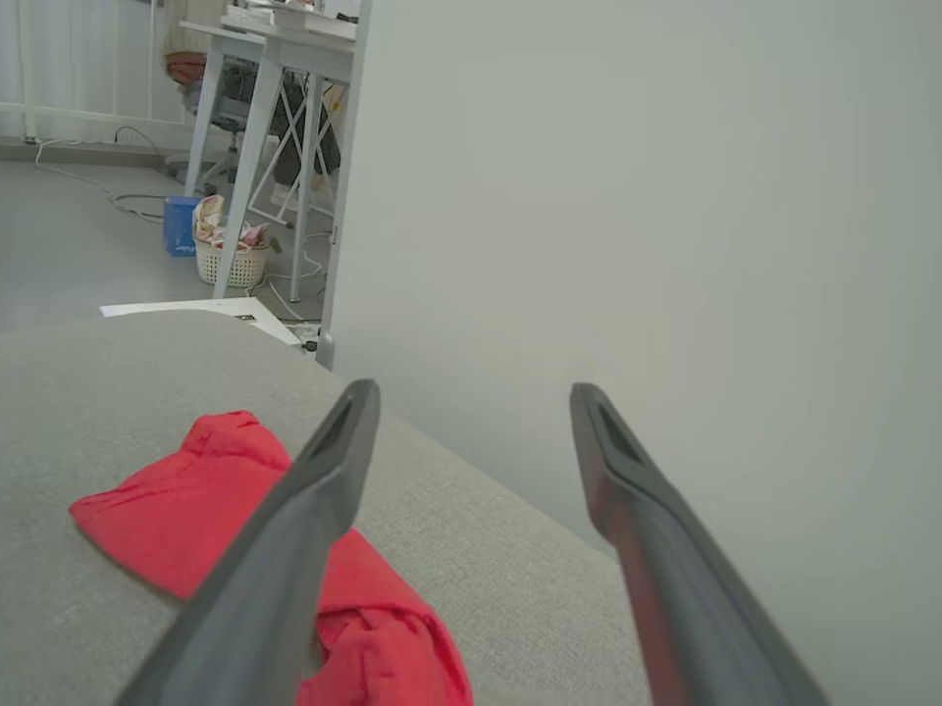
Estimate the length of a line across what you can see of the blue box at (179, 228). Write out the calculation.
Physical span: about 21.4 cm
Endpoints: (178, 256), (182, 197)
Span in the image = sqrt((182 - 178)^2 + (256 - 197)^2) = 59 px
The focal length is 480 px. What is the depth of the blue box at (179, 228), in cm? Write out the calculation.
Depth = focal length * physical span / span in the image = 480 * 21.4 / 59 = 174.1 cm
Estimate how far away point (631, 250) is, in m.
0.549
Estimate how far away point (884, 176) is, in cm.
39.9
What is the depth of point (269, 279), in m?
1.755
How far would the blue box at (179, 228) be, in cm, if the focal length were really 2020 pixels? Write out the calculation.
Depth = focal length * physical span / span in the image = 2020 * 21.4 / 59 = 732.7 cm
